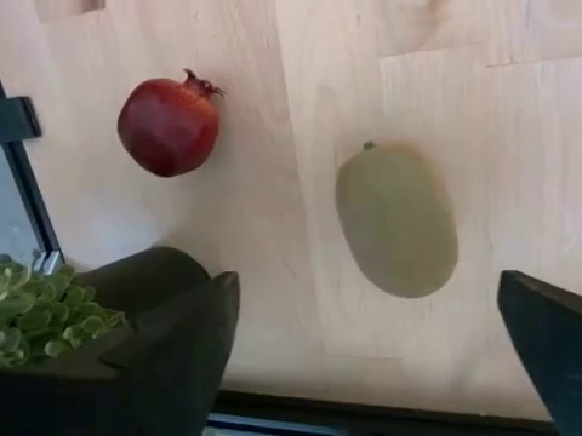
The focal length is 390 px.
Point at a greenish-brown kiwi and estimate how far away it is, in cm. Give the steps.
Pixel: (398, 218)
Opposite edges: (346, 240), (446, 197)
Apparent span = sqrt((446 - 346)^2 + (240 - 197)^2) = 109 px
Actual span ≈ 4.8 cm
Depth = focal length * actual span / apparent span = 390 * 4.8 / 109 = 17.2 cm
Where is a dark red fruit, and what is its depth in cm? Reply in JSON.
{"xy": [169, 125], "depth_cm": 18.0}
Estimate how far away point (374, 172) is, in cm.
16.5
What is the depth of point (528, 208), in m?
0.185
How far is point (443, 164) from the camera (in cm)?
18.9
